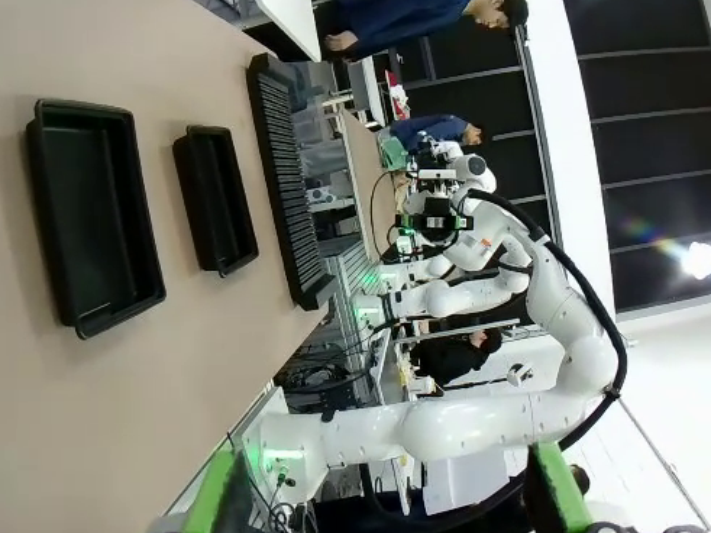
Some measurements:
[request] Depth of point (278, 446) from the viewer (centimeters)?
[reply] 97.2 centimetres
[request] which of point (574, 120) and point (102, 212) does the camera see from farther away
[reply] Point (574, 120)
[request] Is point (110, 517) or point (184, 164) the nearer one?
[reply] Point (110, 517)
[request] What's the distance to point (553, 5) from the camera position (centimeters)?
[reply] 436.2 centimetres
